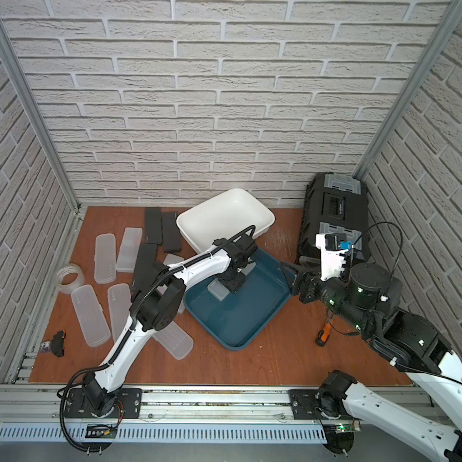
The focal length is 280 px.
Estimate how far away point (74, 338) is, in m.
0.87
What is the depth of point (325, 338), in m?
0.85
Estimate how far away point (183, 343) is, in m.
0.85
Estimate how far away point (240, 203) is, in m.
1.18
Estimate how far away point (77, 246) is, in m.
1.10
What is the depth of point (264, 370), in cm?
81.9
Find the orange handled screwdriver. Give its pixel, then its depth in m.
(322, 336), 0.850 m
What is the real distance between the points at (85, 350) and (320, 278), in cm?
70.6
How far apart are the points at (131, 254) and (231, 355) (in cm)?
49.6
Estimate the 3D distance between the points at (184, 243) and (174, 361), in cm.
43.6
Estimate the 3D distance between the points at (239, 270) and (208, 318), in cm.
32.9
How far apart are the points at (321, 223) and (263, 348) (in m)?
0.45
